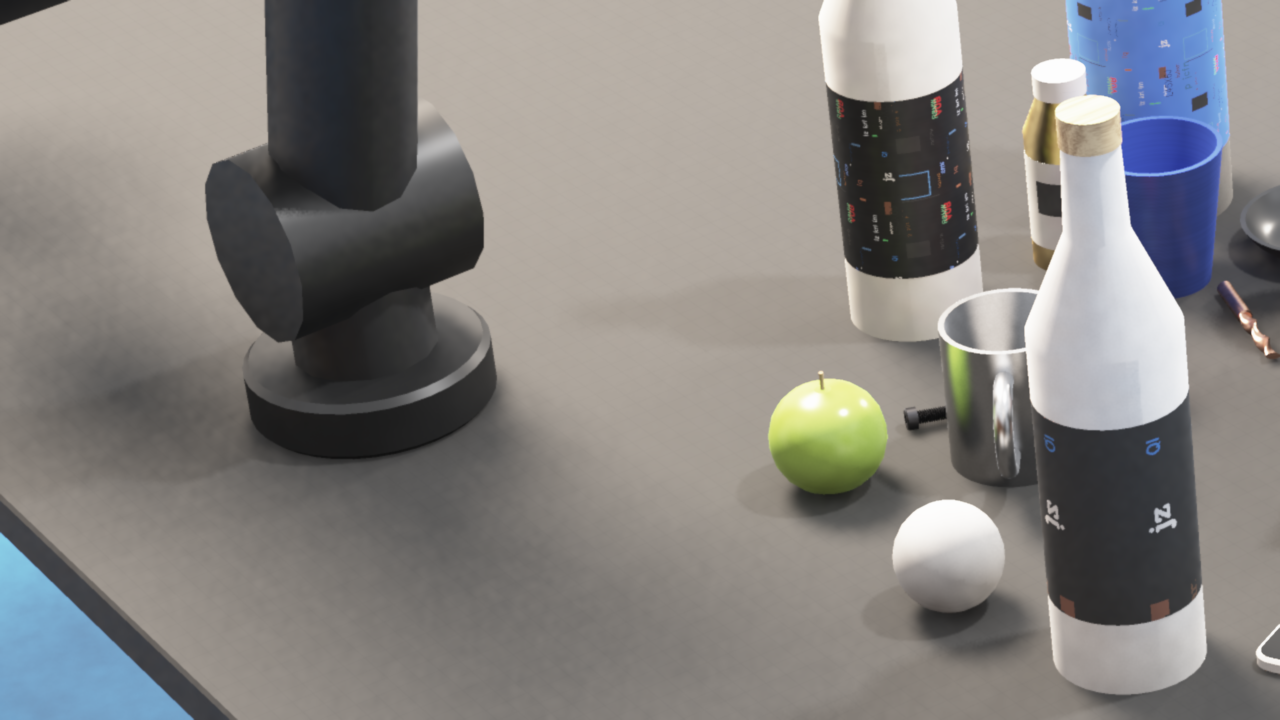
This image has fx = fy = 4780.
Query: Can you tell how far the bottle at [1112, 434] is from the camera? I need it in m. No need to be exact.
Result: 2.3 metres
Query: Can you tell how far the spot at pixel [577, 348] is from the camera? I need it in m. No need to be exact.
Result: 2.7 metres
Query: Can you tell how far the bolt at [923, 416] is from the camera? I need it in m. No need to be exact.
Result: 2.6 metres
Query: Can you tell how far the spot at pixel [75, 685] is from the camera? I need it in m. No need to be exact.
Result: 3.9 metres
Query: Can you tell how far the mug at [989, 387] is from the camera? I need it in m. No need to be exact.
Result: 2.5 metres
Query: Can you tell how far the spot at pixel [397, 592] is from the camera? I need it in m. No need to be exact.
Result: 2.5 metres
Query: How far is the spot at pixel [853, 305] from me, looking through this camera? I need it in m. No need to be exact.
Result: 2.7 metres
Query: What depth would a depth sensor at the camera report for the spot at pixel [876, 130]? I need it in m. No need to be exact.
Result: 2.6 metres
